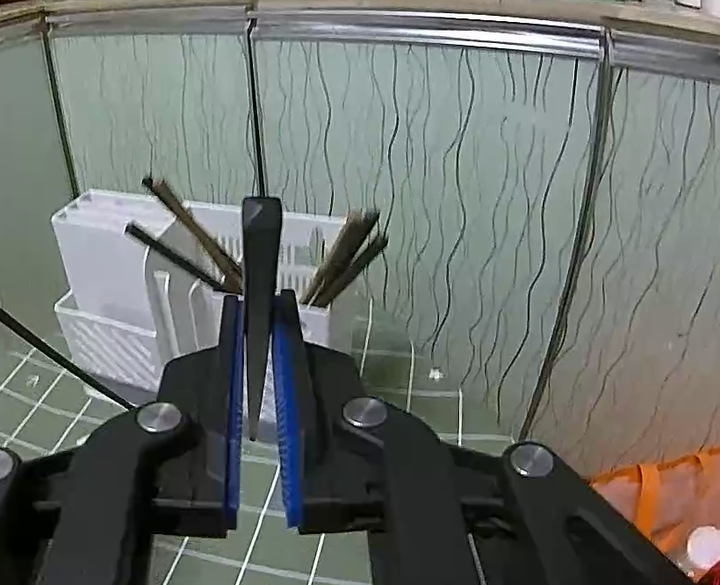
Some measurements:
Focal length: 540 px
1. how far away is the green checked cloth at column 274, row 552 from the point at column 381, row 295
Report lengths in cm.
47.3 cm
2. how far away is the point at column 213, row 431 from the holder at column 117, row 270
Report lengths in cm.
35.0 cm
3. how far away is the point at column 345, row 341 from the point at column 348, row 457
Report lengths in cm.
33.7 cm
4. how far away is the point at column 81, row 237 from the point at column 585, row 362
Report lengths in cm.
63.1 cm
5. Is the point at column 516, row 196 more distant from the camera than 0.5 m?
yes
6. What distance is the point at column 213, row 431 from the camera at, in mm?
84 mm
